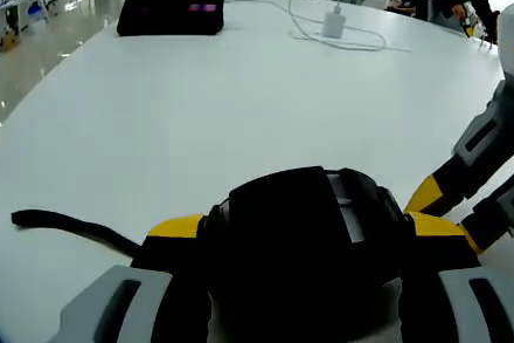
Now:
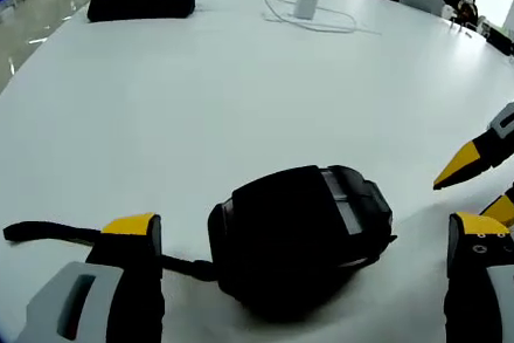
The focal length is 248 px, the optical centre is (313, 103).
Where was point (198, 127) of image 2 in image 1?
[217, 135]
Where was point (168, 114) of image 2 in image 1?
[189, 122]
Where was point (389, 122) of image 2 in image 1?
[415, 137]
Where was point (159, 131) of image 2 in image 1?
[178, 138]
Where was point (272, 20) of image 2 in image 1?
[300, 38]
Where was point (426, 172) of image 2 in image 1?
hidden
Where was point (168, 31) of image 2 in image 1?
[196, 46]
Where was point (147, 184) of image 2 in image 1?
[161, 186]
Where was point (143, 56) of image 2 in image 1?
[169, 69]
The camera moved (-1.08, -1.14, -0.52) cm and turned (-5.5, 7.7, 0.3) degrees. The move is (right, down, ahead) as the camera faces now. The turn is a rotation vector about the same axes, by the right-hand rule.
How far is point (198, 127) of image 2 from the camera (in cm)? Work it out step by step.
Same point in image 1: (217, 135)
Lens distortion: too large to triangulate
Estimated depth ≈ 20.8 cm
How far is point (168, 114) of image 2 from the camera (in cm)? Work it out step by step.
Same point in image 1: (189, 122)
Lens distortion: too large to triangulate
Estimated depth ≈ 21.0 cm
